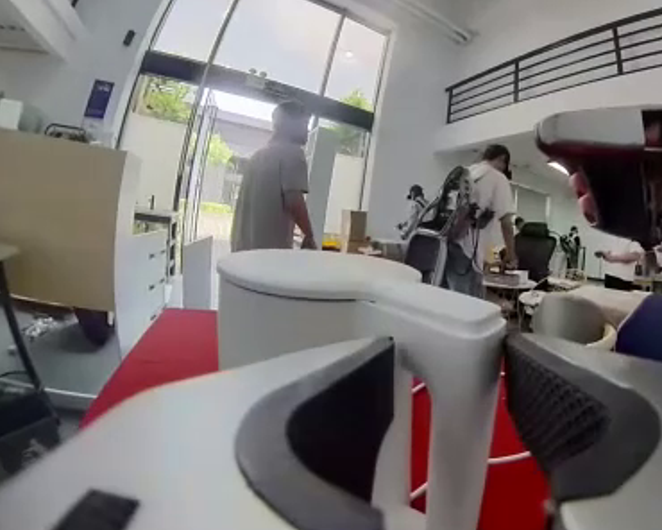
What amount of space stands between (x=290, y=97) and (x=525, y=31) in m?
3.173

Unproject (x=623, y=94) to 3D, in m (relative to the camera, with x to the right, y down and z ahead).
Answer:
(2.504, -1.485, 1.128)

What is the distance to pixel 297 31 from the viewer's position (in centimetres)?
294.3

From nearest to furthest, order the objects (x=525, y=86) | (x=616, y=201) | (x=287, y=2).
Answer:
(x=616, y=201) → (x=525, y=86) → (x=287, y=2)

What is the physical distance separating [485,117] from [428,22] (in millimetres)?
1765

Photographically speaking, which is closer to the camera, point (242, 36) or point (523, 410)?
point (523, 410)

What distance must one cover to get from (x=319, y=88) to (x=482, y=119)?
7.345 feet

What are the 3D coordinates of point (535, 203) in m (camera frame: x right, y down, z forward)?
(3.759, -1.061, 3.964)

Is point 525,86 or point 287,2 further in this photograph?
point 287,2

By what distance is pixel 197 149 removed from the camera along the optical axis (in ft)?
10.633

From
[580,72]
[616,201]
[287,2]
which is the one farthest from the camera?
[287,2]

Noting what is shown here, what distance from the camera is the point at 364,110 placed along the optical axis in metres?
3.373

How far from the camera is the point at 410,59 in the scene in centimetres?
303.6

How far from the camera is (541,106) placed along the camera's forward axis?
196.7 cm

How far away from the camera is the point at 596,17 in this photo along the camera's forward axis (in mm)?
1083

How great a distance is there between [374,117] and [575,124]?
379.1cm

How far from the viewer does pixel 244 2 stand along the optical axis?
2.670m

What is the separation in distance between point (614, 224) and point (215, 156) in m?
3.908

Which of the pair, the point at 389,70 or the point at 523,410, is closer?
the point at 523,410

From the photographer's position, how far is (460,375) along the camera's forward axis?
0.094m

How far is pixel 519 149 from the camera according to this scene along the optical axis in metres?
2.806

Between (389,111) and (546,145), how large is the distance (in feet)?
12.190

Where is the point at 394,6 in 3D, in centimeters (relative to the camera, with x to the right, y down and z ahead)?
(58.0, -362.8, 273.6)
